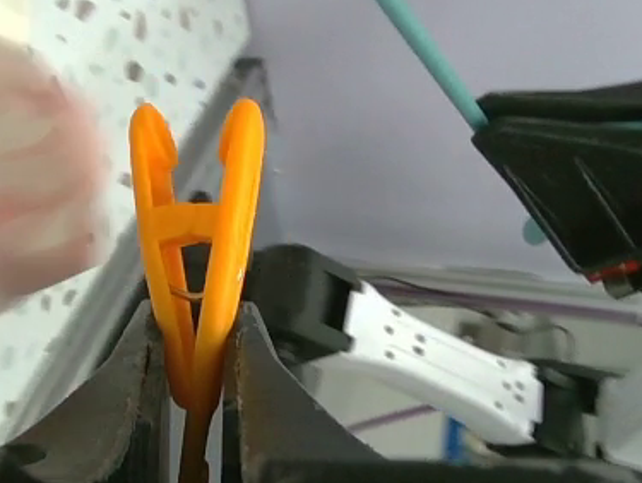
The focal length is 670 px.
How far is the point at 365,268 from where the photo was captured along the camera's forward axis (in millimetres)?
902

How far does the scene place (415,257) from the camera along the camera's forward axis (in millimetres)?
877

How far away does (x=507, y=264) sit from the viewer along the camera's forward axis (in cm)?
84.6

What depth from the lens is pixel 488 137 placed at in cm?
24.3

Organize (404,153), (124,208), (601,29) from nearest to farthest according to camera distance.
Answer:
(124,208)
(601,29)
(404,153)

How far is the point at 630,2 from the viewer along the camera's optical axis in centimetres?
59.1

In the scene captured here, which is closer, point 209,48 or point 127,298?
point 127,298

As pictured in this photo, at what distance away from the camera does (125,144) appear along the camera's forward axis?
469 mm

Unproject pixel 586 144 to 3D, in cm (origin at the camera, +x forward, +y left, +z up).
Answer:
(24.3, -9.2, 3.4)

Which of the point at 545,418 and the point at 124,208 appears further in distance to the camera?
the point at 545,418

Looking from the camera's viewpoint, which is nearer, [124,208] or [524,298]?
[124,208]

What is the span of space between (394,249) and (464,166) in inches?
6.42

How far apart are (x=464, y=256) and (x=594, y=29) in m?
0.324

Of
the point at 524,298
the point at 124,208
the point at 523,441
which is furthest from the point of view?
the point at 524,298

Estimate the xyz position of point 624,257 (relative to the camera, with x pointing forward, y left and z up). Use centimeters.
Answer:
(27.4, -11.7, -0.6)

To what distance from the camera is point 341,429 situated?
82mm

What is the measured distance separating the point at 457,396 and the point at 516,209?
0.314 metres

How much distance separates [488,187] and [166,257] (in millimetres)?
682

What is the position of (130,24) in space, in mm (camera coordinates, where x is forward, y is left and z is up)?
(460, 137, 156)

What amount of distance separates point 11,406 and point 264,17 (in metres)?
0.466

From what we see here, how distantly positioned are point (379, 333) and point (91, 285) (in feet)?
0.698

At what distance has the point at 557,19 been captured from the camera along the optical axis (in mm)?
616

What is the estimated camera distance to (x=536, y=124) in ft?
0.804
